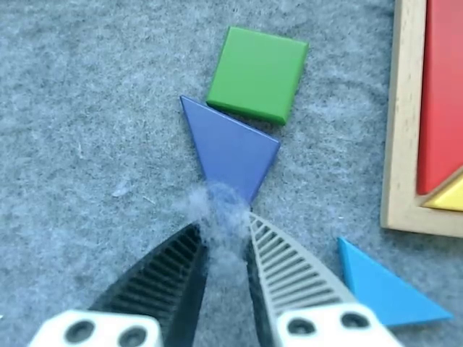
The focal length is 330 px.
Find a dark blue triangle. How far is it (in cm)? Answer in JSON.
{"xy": [231, 148], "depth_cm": 13.1}
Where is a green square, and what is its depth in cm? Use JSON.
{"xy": [258, 72], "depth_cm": 13.3}
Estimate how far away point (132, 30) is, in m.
0.15
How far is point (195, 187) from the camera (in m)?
0.13
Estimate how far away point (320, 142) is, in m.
0.14
